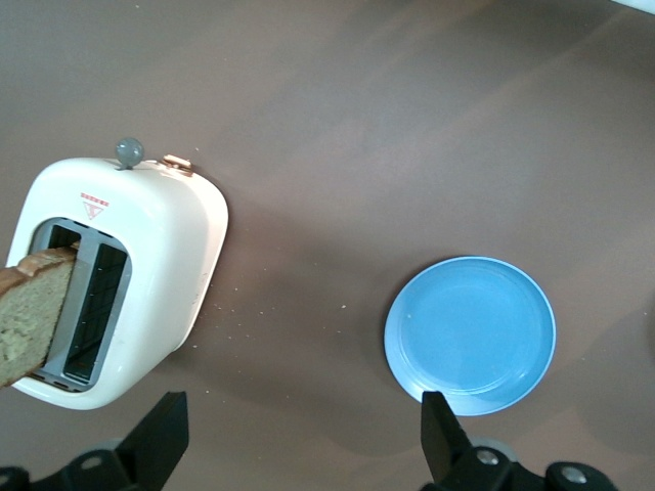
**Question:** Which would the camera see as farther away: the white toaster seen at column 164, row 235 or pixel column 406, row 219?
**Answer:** Pixel column 406, row 219.

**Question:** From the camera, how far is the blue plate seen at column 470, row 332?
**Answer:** Roughly 48.7 cm.

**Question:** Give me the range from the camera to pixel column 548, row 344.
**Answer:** Roughly 46.8 cm.

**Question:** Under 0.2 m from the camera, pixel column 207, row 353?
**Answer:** No.

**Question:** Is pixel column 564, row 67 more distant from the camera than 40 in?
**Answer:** No.

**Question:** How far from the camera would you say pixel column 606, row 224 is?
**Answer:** Roughly 46.2 cm.

